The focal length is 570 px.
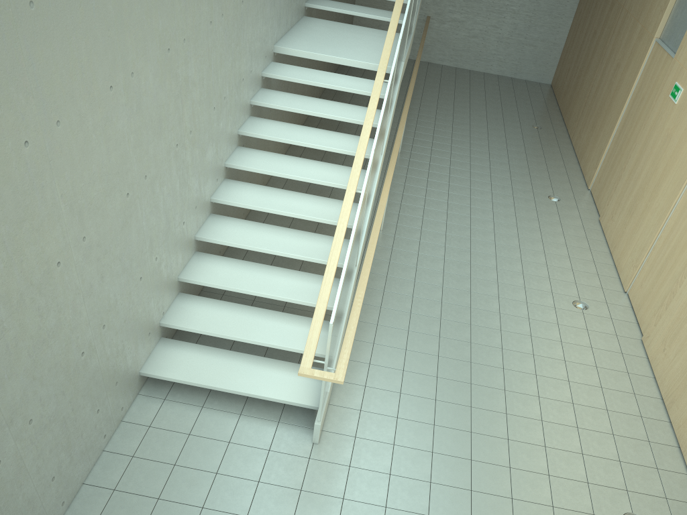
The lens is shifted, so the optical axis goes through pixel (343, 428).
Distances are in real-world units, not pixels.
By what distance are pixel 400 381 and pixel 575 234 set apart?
4.33 m

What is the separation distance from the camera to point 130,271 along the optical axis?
13.7ft

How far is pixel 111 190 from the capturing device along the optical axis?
12.0 feet

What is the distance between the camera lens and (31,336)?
10.2 ft

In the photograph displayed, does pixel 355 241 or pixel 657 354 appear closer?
pixel 355 241

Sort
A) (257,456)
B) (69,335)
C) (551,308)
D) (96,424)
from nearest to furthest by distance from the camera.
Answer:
(69,335), (96,424), (257,456), (551,308)

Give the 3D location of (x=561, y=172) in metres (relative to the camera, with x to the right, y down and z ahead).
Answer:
(3.58, -4.22, 9.38)

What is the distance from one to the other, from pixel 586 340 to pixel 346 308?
109 inches

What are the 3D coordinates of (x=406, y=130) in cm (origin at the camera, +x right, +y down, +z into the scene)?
(108, -515, 986)

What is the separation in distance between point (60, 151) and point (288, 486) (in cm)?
253

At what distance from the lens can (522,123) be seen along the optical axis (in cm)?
1090

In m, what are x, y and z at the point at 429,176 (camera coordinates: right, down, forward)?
(1.30, -3.81, 8.61)

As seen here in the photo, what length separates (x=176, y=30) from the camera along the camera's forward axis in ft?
13.6

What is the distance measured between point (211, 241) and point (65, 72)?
242 cm

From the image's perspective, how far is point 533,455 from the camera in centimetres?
480

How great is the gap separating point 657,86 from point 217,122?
18.5ft

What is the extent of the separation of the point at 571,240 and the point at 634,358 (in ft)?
8.20

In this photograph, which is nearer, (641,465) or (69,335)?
(69,335)

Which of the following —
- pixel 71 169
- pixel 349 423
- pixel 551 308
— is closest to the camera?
pixel 71 169

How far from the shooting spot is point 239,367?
4.86 metres

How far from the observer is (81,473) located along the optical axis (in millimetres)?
4018

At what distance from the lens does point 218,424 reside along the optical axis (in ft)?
15.1

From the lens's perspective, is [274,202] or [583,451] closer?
[583,451]
